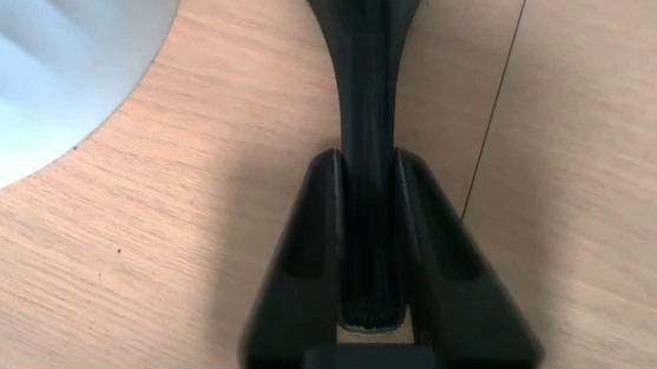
the spot at pixel (258, 47) z distance from camera - 15 cm.
measured depth of the spot at pixel (641, 99) - 15 cm.
depth of the spot at pixel (319, 71) - 15 cm.
